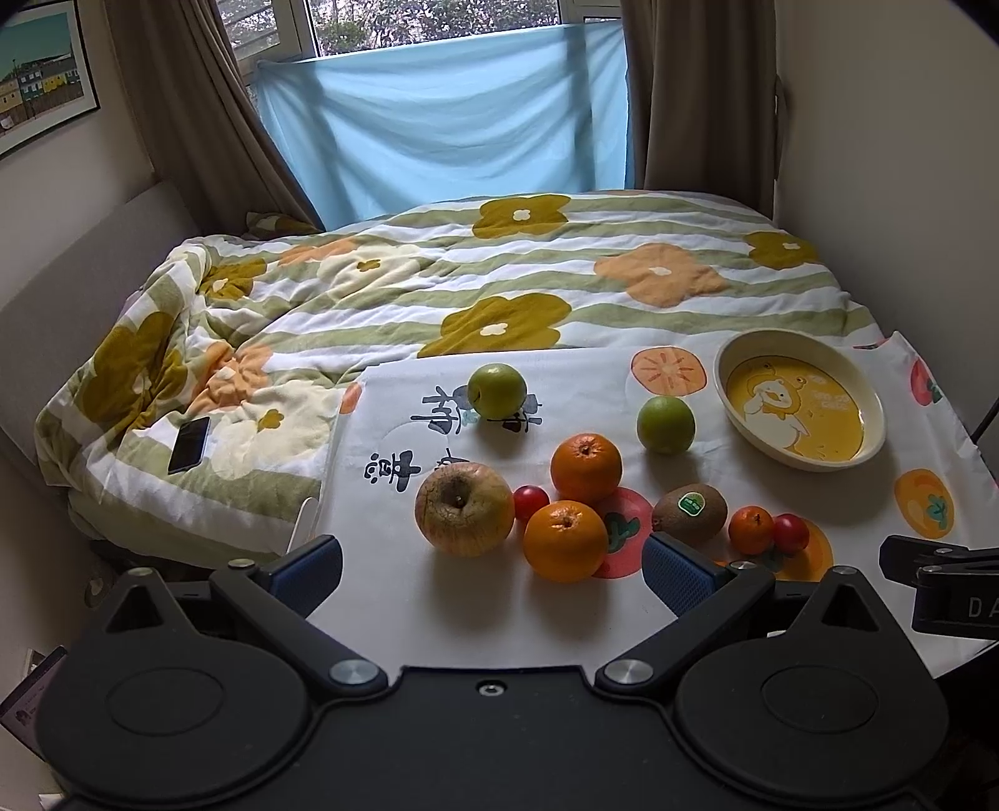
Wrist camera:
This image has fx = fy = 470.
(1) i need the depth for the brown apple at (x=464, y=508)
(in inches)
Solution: I'd say 12.9 inches.
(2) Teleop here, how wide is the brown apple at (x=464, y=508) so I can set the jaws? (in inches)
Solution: 2.8 inches or so.
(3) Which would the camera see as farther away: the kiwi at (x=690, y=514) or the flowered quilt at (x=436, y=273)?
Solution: Farther: the flowered quilt
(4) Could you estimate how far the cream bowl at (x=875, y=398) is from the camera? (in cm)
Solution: About 36.4 centimeters from the camera.
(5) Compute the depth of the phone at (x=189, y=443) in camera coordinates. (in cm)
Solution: I'd estimate 77.3 centimeters.
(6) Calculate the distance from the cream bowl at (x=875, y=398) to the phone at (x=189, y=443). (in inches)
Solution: I get 42.2 inches.
